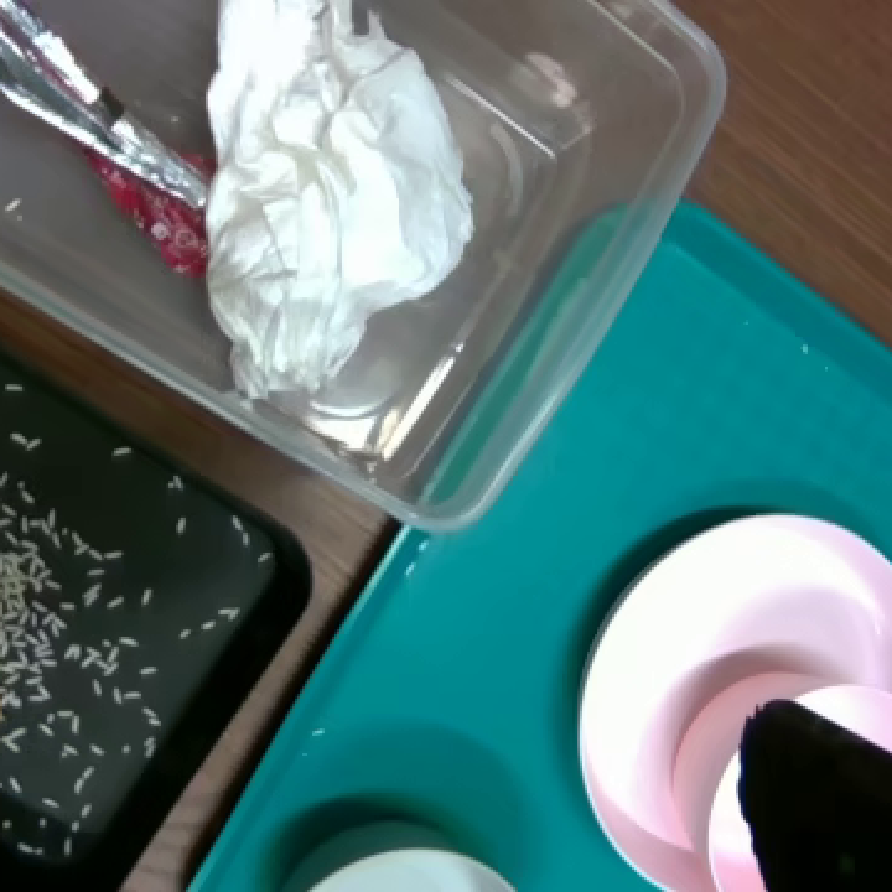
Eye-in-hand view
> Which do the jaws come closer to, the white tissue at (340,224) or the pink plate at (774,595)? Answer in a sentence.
Comparing the white tissue at (340,224) with the pink plate at (774,595), the fingertips are nearer to the white tissue.
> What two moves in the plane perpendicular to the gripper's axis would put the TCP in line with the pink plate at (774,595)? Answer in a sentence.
The sideways and vertical offset from the gripper's axis to the pink plate at (774,595) is 0.198 metres right and 0.160 metres down.
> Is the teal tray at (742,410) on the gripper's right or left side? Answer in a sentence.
To center on the teal tray at (742,410), the arm must translate right.
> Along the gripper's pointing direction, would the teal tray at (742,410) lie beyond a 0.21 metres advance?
Yes
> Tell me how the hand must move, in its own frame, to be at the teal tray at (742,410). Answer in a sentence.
Measured from the fingertips in the end effector's frame, the teal tray at (742,410) lies 0.182 metres right, 0.080 metres down and 0.283 metres forward.
